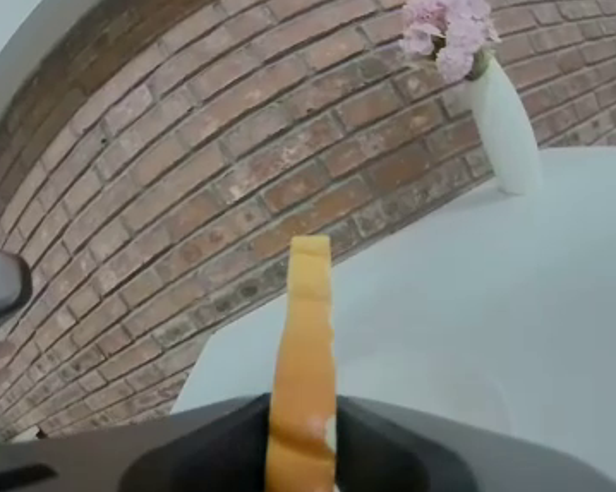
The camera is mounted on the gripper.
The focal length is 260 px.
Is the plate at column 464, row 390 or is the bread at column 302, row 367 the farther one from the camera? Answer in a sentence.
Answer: Depth comparison of the plate at column 464, row 390 and the bread at column 302, row 367: the farther is the plate.
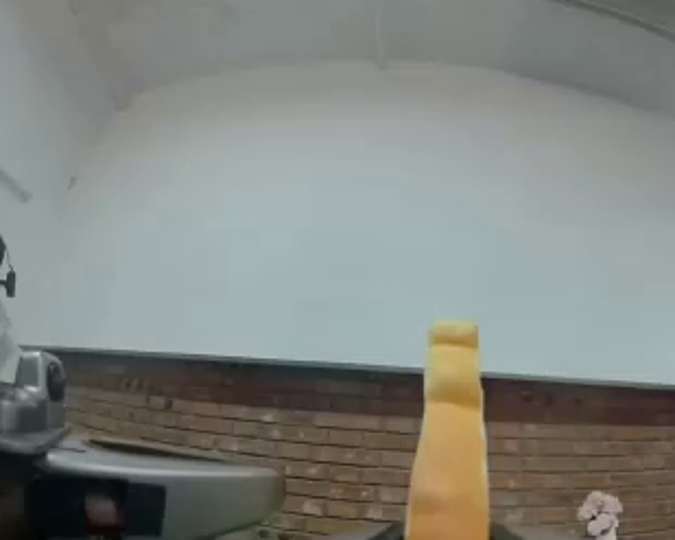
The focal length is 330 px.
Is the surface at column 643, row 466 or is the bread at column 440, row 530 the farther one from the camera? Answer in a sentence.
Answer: Depth comparison of the surface at column 643, row 466 and the bread at column 440, row 530: the farther is the surface at column 643, row 466.
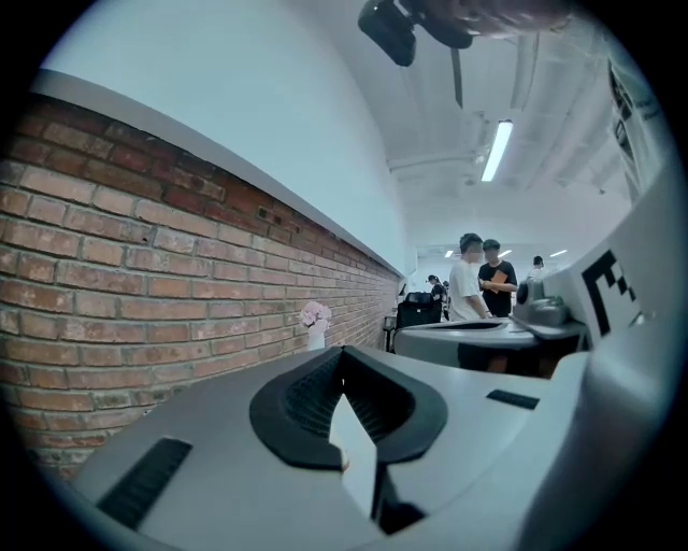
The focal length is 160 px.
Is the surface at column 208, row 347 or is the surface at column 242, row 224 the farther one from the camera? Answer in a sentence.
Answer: Depth comparison of the surface at column 208, row 347 and the surface at column 242, row 224: the farther is the surface at column 242, row 224.
